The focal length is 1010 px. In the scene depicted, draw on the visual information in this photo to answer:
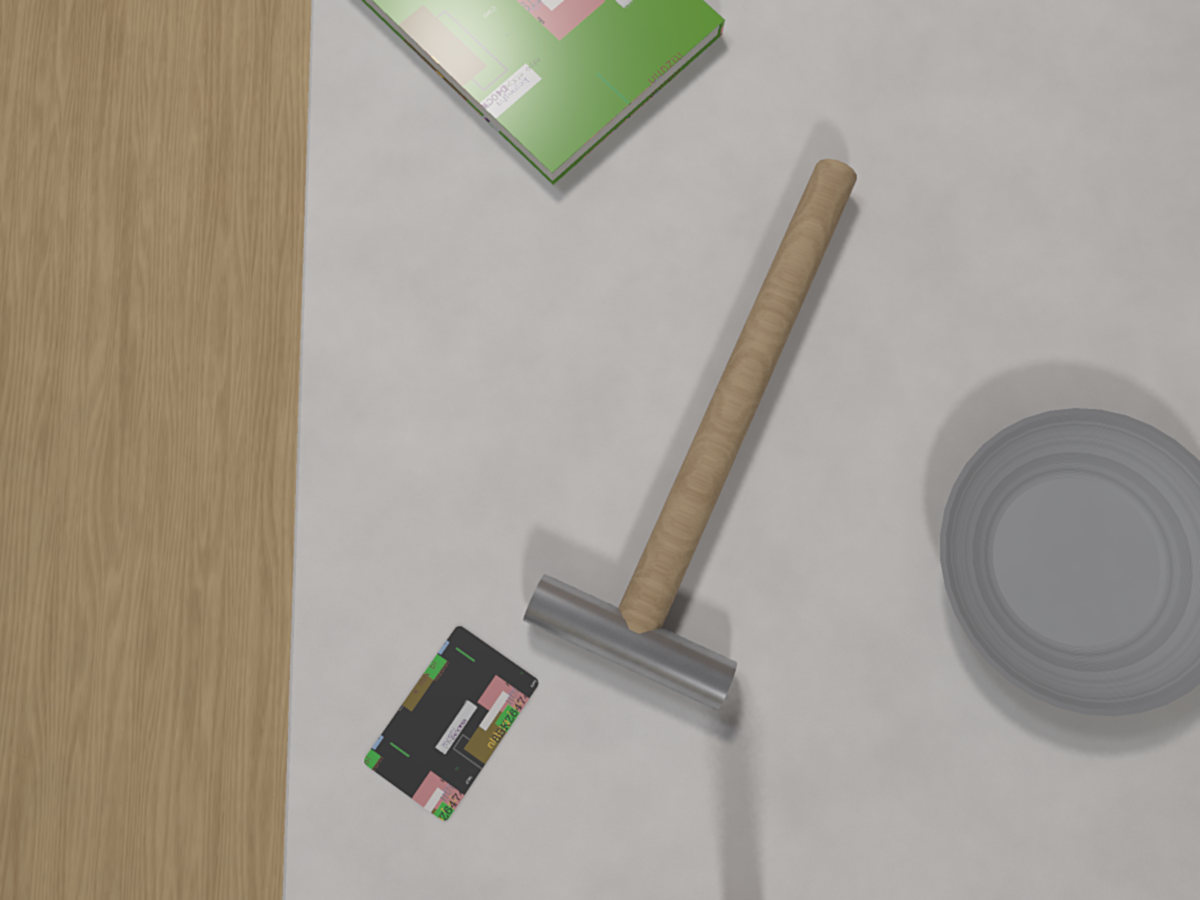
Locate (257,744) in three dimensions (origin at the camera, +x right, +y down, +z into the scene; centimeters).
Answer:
(-41.7, 35.8, 123.0)

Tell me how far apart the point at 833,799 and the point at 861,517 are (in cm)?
14.9

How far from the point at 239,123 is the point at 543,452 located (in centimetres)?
106.0

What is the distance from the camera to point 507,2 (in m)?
0.599

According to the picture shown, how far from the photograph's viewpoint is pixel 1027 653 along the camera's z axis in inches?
20.78

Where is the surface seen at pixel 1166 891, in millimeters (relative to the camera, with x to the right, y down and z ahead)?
(289, 225, 516)

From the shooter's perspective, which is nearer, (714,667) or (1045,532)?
(714,667)

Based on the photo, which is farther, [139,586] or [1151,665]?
[139,586]

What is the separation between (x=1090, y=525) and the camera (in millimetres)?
550

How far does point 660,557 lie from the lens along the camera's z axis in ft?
1.718

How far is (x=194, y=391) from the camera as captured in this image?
1.319 m

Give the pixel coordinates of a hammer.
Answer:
[702, 476]

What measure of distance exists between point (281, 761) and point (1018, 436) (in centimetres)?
99.4

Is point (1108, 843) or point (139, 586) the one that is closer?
point (1108, 843)

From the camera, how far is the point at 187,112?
140.1cm

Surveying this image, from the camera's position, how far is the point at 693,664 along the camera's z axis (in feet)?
1.679

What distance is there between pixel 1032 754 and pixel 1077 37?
16.68 inches

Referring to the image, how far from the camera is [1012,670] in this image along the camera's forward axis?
51.7cm
